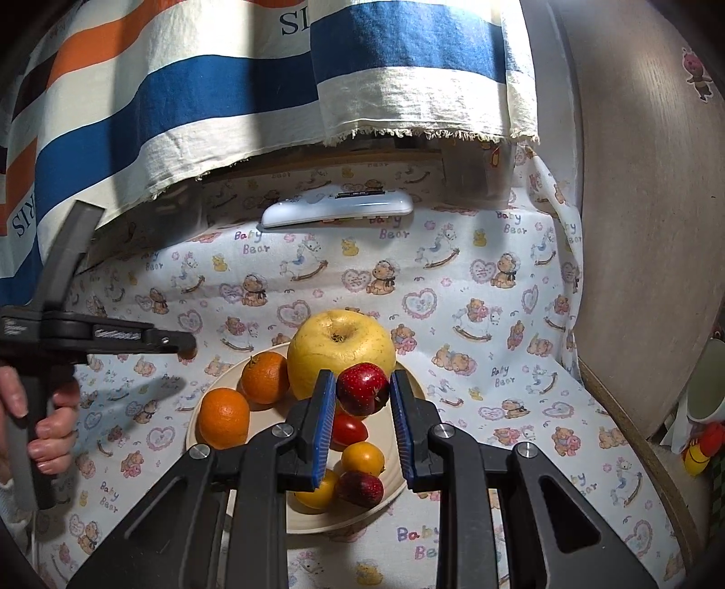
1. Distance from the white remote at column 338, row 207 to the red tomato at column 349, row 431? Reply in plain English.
~7.1 inches
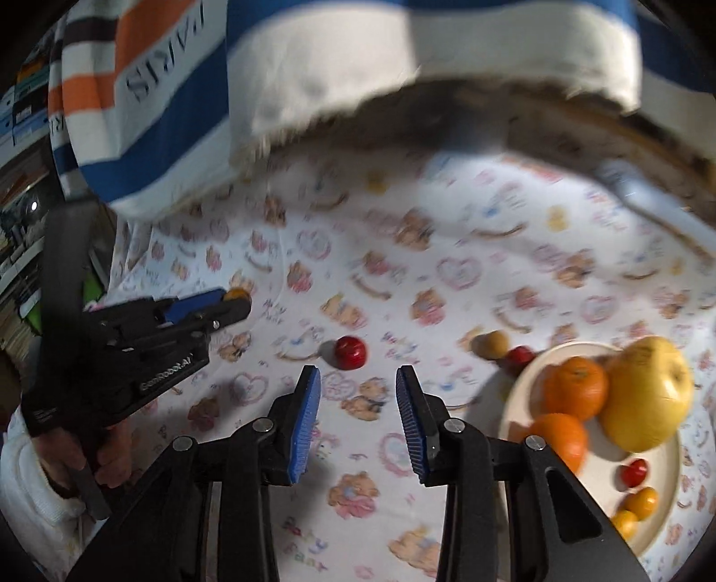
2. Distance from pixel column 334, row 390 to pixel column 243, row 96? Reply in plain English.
~7.5 inches
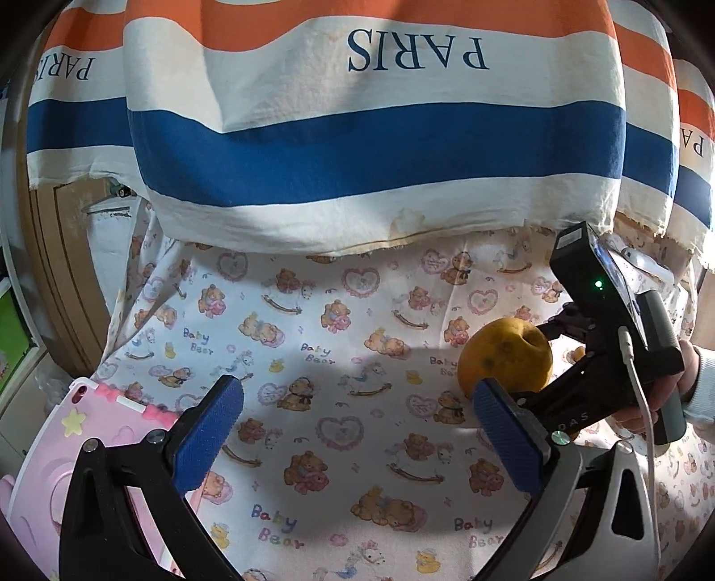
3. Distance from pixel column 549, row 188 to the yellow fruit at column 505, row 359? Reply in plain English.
~5.2 inches
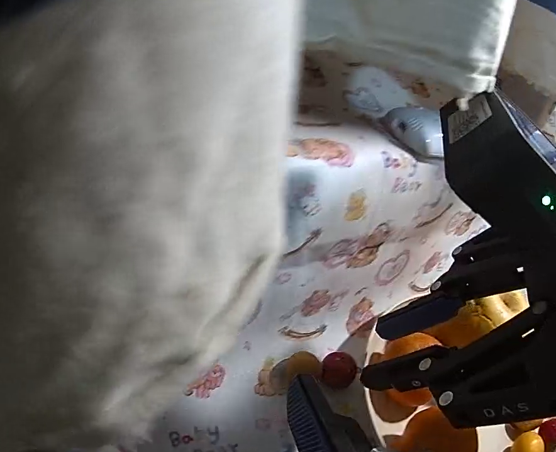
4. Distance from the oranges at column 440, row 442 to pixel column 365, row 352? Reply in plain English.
~3.9 inches
